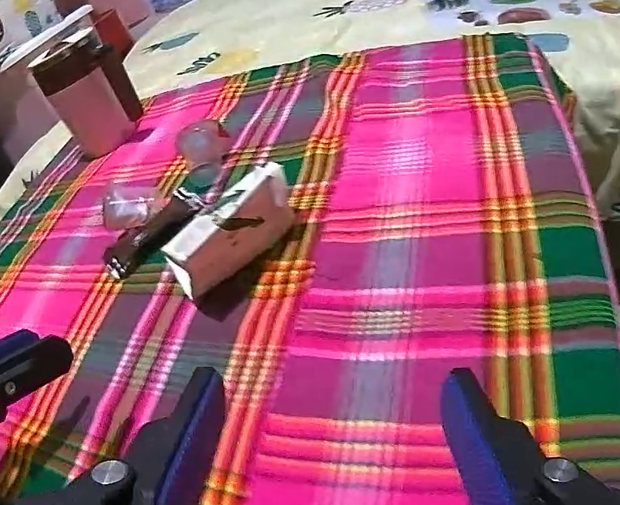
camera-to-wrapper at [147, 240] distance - 330 mm.
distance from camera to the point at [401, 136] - 342 mm.
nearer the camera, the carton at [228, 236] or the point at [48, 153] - The carton at [228, 236].
